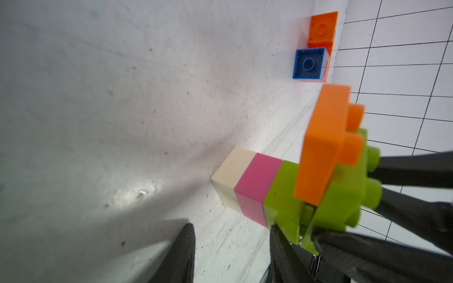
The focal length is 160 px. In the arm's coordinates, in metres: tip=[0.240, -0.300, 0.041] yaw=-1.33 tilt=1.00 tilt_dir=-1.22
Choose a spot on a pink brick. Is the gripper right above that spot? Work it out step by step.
Pink brick: at (252, 188)
Where the gripper would land: (204, 214)
Error right in the picture ~ 0.011 m
Error up in the picture ~ 0.025 m
Picture right, in the arm's axes = (cos(yaw), sin(yaw)) = (cos(-1.33), sin(-1.33)) = (0.238, -0.971)
Picture up, in the arm's axes = (-sin(yaw), cos(yaw)) = (0.971, 0.238)
Move = error right * picture right + error up * picture up = 0.011 * (0.238, -0.971) + 0.025 * (0.971, 0.238) = (0.027, -0.005) m
Target = tip + move = (0.240, -0.300) + (0.027, -0.005) = (0.267, -0.305) m
Length of the move = sqrt(0.027**2 + (-0.005)**2) = 0.027 m
Lined up (within 0.02 m)? 0.027 >= 0.02, so no
